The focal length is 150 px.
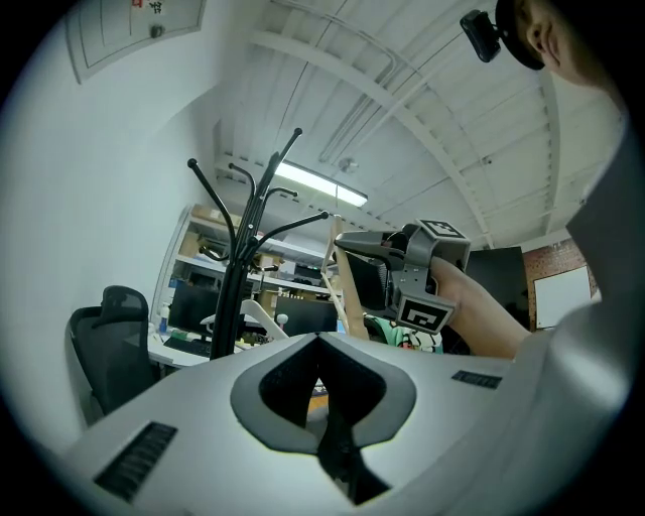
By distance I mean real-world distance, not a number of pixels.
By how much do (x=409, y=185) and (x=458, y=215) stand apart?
1.306m

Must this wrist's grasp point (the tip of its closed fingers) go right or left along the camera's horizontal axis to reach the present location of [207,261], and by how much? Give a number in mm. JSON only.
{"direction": "left", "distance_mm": 1156}

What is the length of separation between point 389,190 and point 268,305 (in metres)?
2.271

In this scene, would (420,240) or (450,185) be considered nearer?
(420,240)

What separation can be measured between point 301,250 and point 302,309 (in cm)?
75.8

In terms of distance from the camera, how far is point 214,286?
185.5 cm

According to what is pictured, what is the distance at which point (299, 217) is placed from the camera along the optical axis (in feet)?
8.606

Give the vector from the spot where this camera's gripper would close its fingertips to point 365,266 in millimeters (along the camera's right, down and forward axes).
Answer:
(62, -34, 115)

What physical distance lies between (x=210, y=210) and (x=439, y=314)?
6.004 ft

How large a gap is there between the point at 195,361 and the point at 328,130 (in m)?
2.284

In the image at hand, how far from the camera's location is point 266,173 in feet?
1.363

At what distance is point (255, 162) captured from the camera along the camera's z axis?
1862 millimetres

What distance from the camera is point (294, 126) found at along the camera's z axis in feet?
4.400

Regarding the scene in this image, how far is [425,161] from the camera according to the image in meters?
1.454

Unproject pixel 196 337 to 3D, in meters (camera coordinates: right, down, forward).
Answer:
(-1.063, 0.721, 1.006)

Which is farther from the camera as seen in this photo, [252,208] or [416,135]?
[416,135]

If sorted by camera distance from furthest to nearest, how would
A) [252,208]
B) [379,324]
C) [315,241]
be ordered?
[315,241] → [379,324] → [252,208]

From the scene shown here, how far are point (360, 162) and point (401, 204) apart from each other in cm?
108.6

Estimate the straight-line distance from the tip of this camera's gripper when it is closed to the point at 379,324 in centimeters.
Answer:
45.4

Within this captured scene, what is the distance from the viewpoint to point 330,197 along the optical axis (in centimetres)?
243.9

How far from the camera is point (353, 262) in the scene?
0.232 m

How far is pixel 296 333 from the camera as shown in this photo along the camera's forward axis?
1254mm

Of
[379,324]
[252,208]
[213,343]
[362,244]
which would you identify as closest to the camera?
[362,244]

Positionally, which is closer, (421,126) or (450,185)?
(421,126)

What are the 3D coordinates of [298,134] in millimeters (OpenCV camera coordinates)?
(-54, -320, 343)

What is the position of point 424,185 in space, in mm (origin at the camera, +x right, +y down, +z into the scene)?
(1510, -975, 1811)

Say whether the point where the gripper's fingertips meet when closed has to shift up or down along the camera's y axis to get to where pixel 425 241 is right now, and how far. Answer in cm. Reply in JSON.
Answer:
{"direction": "up", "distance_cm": 6.9}
